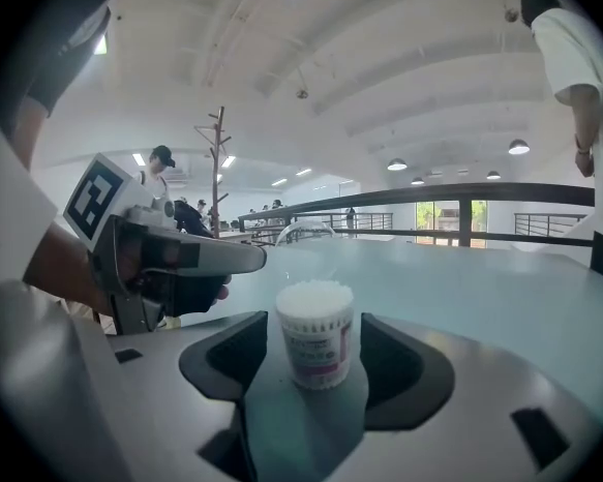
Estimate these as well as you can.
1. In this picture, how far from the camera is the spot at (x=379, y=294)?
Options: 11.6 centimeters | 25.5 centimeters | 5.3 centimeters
25.5 centimeters
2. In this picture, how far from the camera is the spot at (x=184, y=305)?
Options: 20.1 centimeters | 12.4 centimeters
12.4 centimeters
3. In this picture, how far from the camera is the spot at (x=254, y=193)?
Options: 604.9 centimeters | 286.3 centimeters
604.9 centimeters
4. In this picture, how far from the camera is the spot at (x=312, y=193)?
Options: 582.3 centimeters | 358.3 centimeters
582.3 centimeters
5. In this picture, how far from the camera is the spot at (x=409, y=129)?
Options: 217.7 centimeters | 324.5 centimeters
324.5 centimeters
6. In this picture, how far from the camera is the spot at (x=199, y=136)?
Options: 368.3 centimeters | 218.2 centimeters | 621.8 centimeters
218.2 centimeters
